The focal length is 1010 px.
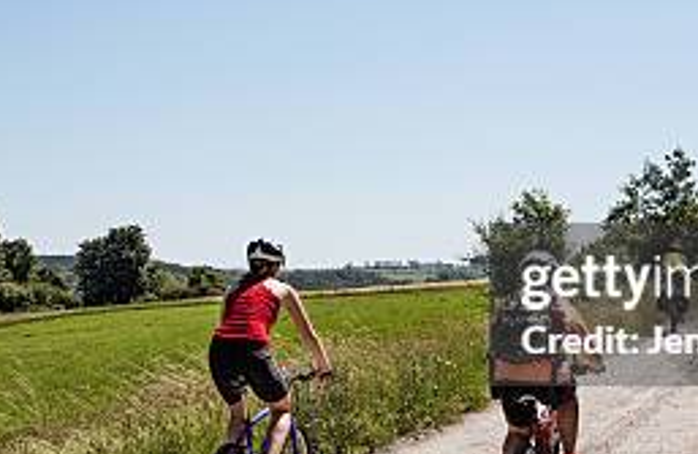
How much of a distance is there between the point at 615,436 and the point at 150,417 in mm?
6276

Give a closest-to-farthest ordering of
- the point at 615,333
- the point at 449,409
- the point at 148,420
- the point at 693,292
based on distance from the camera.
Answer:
the point at 148,420 → the point at 449,409 → the point at 615,333 → the point at 693,292

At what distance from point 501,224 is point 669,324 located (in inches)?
352

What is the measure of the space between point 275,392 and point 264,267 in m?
1.07

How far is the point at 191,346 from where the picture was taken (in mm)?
42891

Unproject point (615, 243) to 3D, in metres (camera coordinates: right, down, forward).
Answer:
(10.01, 0.56, 38.36)

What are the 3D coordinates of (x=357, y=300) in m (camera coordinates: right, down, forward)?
(0.51, 4.63, 65.96)

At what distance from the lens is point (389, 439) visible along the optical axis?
13948 mm

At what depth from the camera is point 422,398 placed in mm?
15622

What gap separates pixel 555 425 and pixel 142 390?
6833mm

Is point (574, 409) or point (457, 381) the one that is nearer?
point (574, 409)

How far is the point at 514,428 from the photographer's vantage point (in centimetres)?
851

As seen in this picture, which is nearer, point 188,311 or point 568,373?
point 568,373

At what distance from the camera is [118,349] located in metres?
45.2

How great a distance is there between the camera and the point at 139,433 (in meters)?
10.7

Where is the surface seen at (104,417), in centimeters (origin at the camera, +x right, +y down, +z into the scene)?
(-315, 242, 1329)

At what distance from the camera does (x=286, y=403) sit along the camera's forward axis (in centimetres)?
903

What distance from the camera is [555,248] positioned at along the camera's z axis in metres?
36.5

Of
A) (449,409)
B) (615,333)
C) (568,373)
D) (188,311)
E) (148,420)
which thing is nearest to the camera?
(568,373)

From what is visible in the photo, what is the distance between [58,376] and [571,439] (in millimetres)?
32279

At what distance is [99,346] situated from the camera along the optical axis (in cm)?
4688

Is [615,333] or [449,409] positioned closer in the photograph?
[449,409]

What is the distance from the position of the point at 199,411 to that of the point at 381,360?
5330 millimetres
